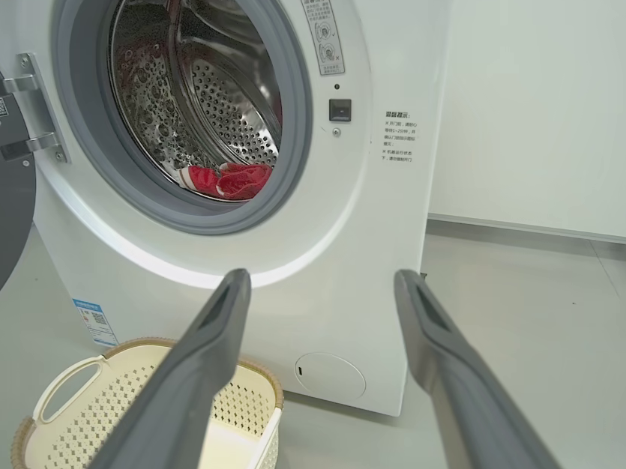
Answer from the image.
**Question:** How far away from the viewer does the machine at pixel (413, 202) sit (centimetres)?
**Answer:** 35.7 centimetres

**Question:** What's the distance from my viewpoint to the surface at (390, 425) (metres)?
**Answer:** 0.545 metres

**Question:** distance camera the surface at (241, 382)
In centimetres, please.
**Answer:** 49.3 centimetres

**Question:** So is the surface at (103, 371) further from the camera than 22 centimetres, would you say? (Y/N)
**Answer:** Y

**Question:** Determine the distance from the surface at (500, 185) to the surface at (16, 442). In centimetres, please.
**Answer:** 99.8 centimetres

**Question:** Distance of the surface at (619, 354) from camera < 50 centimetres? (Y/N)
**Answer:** N

